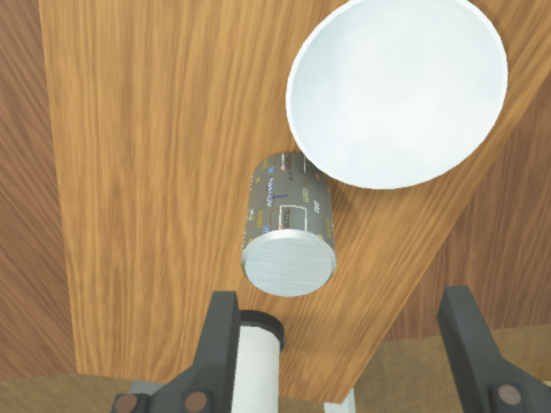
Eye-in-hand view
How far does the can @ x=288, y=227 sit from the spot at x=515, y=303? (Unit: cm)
36.5 centimetres
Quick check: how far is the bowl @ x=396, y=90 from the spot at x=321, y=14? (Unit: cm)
8.5 centimetres
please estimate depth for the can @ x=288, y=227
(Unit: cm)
33.2 centimetres
